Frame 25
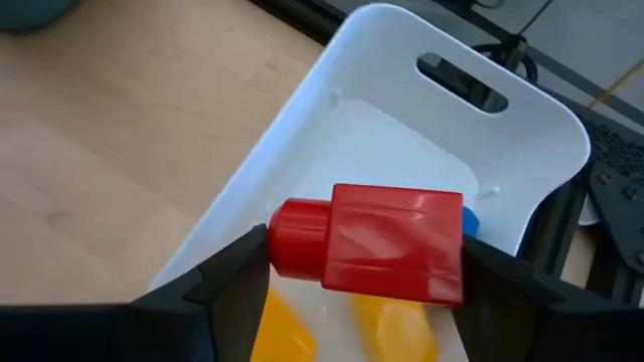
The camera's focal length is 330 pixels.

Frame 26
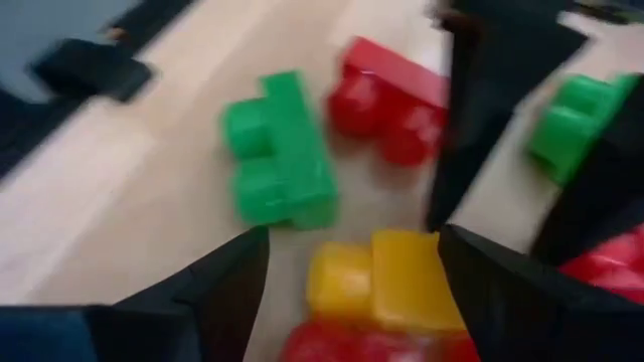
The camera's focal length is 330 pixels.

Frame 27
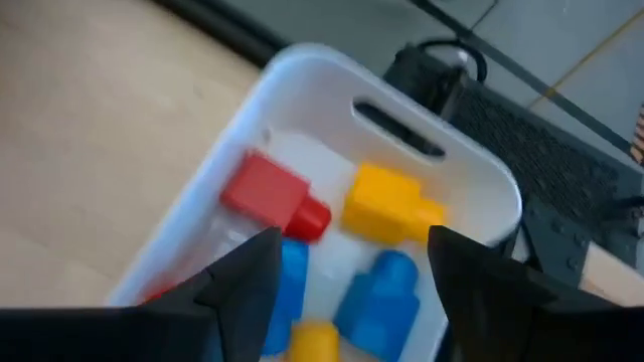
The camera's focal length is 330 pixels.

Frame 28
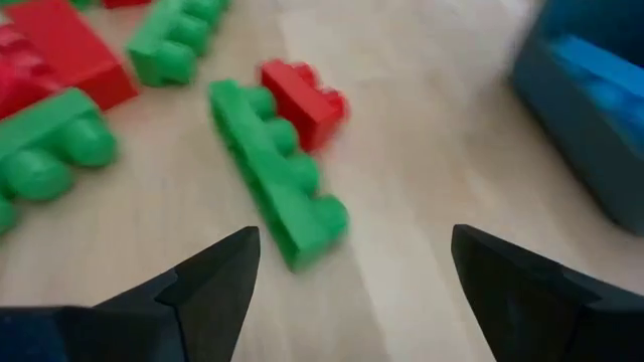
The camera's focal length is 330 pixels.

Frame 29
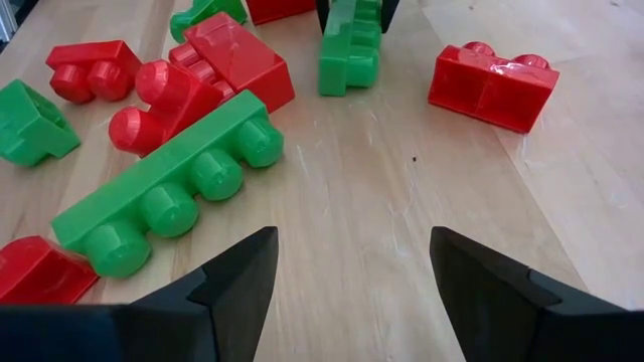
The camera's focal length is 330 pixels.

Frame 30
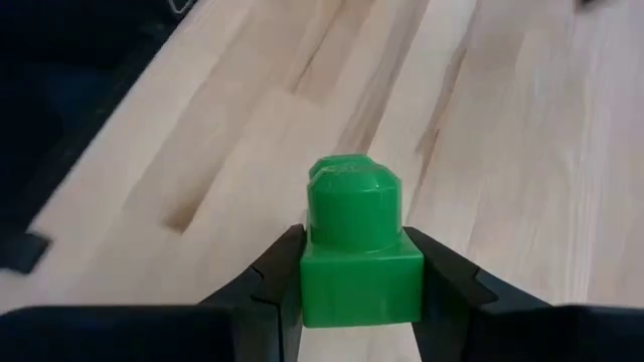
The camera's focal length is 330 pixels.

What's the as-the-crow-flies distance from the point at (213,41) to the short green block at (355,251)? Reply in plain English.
Straight line: 9.9 inches.
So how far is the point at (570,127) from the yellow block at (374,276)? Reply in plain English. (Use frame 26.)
Just about 4.9 inches.
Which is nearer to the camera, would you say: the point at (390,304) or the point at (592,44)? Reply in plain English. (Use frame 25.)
The point at (390,304) sits closer.
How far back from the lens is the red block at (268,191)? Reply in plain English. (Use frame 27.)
6.9 inches or so.
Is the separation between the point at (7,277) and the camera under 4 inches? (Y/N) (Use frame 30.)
N
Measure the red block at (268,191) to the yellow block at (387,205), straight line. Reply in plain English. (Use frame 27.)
Somewhere around 2.8 inches.
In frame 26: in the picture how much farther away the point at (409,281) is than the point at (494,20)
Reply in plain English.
By about 1.1 inches.
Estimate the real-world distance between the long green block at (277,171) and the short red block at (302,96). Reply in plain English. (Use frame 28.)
I get 2.3 inches.
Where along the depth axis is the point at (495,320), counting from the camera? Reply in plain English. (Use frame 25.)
About 2.9 inches.
